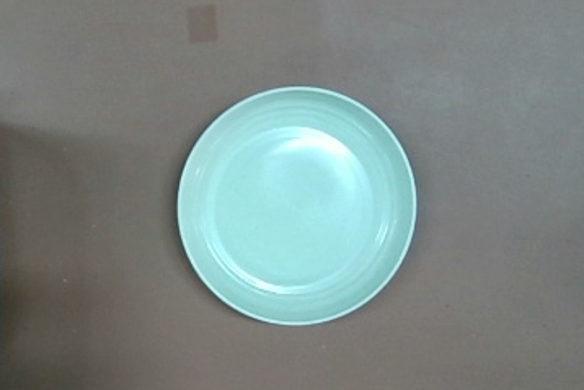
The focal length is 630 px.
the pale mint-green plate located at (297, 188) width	19.8 centimetres
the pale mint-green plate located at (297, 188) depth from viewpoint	53.9 centimetres
